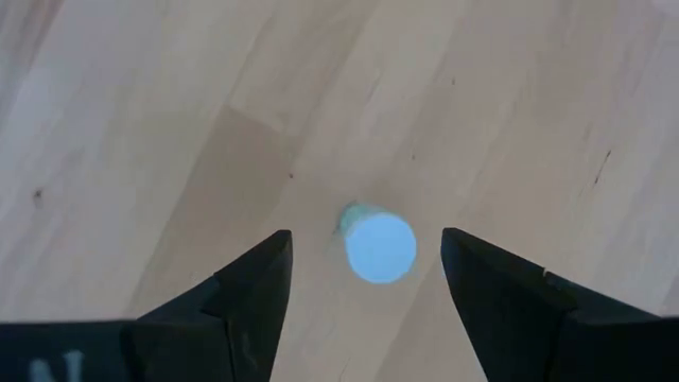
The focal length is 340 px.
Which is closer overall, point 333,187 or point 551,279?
point 551,279

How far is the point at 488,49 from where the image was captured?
7.45 inches

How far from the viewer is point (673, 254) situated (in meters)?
0.20

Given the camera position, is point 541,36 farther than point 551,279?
Yes

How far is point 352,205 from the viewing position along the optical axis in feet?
0.62

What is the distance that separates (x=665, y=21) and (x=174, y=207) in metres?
0.30

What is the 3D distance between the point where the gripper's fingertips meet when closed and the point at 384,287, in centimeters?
9.2

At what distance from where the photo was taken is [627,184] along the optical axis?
0.20 m

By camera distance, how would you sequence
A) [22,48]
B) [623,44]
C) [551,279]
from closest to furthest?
[551,279], [22,48], [623,44]

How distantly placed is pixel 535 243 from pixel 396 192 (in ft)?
0.29

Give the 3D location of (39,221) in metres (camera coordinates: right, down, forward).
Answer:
(-0.157, 0.017, 0.178)

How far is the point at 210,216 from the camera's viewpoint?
0.602ft

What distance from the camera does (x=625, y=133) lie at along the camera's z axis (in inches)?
7.75

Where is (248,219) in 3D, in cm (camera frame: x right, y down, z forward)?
(-4.8, 1.7, 18.5)

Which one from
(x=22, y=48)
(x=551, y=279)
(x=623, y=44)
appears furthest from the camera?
(x=623, y=44)

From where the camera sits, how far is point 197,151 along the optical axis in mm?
181

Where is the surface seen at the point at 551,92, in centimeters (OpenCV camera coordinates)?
(12.1, -5.4, 19.3)

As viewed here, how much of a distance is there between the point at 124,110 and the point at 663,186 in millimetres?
308

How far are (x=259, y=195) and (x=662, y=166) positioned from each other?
235mm

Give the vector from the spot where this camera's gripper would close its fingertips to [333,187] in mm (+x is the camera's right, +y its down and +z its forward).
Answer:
(-13, -19, 78)

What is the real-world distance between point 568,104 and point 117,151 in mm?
250

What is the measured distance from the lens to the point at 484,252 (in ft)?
0.29

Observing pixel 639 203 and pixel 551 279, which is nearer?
pixel 551 279

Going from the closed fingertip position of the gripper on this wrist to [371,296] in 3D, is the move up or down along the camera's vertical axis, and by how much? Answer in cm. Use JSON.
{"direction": "down", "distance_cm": 4.2}

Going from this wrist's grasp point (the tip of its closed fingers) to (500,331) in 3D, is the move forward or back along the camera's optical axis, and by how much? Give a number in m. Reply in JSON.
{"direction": "back", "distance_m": 0.033}

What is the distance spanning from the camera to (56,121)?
0.578ft

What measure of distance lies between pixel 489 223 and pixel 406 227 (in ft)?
0.30
